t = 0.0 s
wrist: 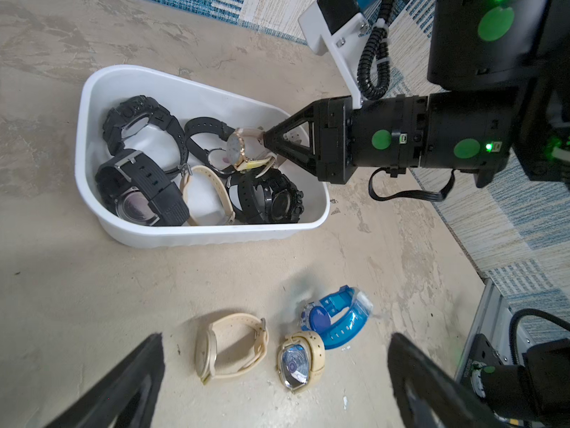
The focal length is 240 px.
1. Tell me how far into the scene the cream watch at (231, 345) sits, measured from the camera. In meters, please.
0.223 meters
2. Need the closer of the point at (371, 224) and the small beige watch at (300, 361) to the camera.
the small beige watch at (300, 361)
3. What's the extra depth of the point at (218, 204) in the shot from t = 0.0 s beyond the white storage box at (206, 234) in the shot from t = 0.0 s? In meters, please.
0.086 meters
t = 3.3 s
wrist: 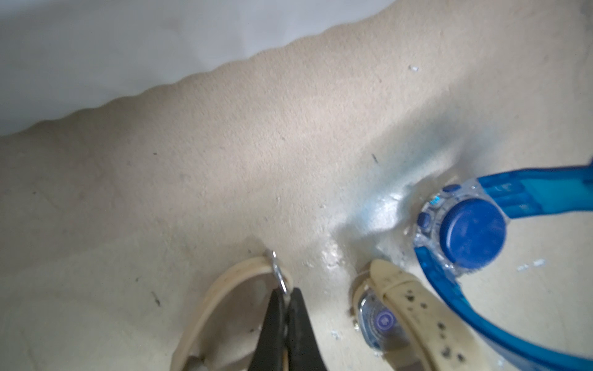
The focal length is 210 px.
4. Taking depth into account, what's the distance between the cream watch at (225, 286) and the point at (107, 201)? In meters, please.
0.064 meters
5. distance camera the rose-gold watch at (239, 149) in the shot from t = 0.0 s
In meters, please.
0.251 meters
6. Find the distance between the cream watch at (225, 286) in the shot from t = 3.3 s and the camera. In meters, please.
0.096 meters
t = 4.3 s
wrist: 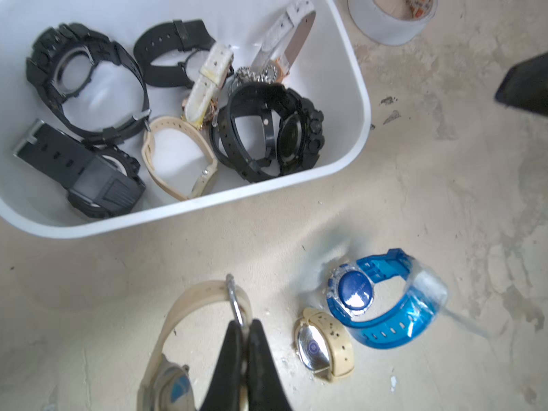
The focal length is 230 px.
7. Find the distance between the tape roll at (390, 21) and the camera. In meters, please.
0.253 meters
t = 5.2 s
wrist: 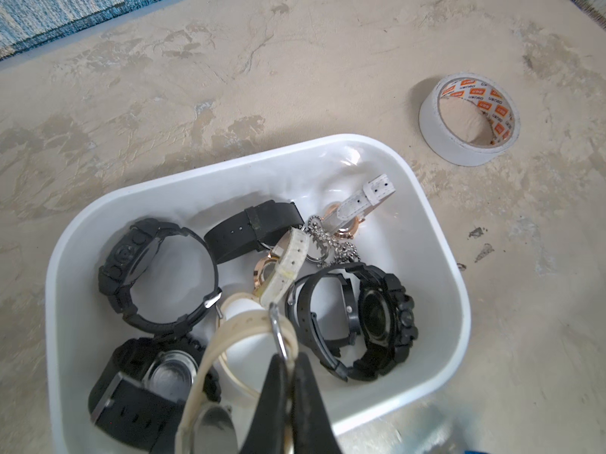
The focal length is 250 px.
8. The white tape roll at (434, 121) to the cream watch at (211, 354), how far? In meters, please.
0.265 meters
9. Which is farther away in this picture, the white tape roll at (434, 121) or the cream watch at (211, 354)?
the white tape roll
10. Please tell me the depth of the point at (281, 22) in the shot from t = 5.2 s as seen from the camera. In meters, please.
0.288 meters
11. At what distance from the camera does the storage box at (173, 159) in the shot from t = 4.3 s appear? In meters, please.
0.187 meters
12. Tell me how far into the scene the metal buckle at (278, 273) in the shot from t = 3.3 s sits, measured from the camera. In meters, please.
0.098 meters
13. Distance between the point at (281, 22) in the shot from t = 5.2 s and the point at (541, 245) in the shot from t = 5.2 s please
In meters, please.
0.348 meters
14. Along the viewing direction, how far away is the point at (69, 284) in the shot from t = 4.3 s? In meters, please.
0.156 meters
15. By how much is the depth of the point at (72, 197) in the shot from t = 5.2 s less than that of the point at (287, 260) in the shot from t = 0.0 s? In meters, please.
0.083 meters
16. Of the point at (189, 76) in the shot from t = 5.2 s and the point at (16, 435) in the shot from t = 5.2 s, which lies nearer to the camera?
the point at (16, 435) in the shot from t = 5.2 s
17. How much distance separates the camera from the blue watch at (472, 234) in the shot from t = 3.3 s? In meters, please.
0.089 meters
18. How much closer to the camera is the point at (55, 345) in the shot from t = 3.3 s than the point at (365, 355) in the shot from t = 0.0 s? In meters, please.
0.200 meters
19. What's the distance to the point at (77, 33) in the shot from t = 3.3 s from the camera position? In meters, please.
0.083 meters
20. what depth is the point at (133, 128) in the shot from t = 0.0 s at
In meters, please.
0.233 meters
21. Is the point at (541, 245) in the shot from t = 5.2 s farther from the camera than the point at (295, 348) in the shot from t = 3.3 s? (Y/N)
Y
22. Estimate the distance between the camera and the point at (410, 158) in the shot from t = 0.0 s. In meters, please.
0.198 meters
